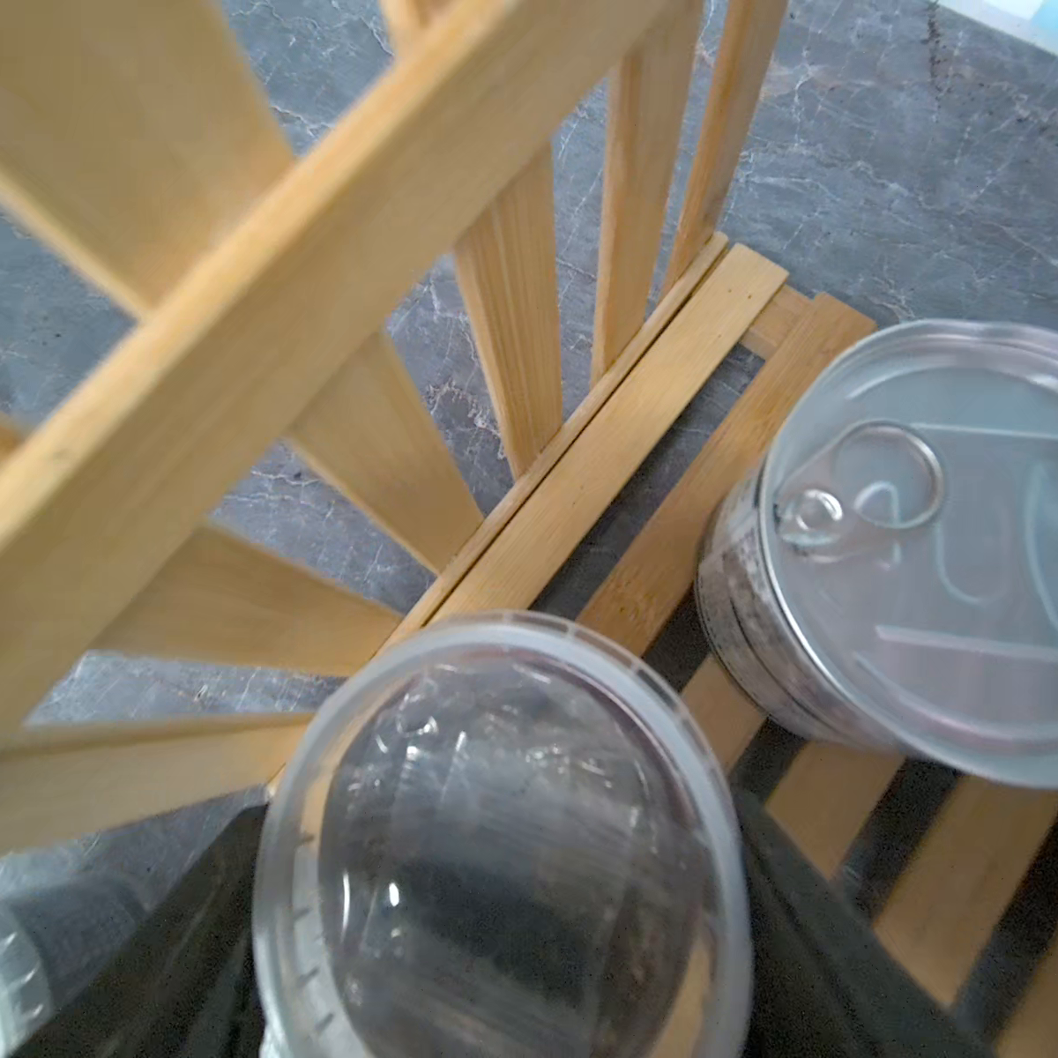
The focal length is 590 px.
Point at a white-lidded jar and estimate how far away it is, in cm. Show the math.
Location: (983, 575)
Endpoints: (945, 762), (1044, 329)
Size in pixels = sqrt((1044 - 945)^2 + (762 - 329)^2) = 444 px
Real size ≈ 7.5 cm
Depth = focal length * real size / size in pixels = 590 * 7.5 / 444 = 10.0 cm
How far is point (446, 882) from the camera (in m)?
0.09
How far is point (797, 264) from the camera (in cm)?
21.1
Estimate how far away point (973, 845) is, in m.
0.14
